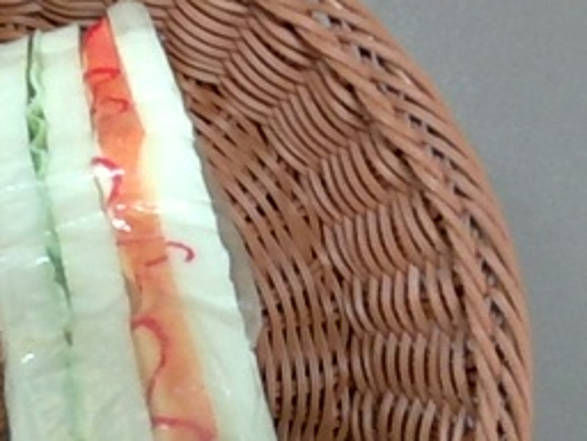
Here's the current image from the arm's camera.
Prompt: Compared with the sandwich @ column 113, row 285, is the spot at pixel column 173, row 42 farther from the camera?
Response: Yes

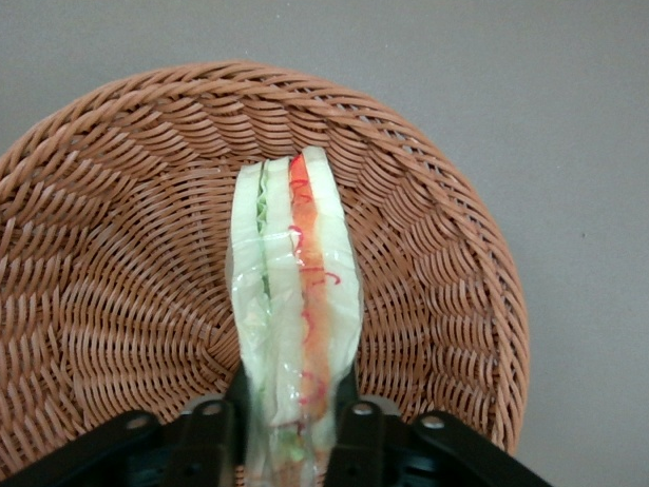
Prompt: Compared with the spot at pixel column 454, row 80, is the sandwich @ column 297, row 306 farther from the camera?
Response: No

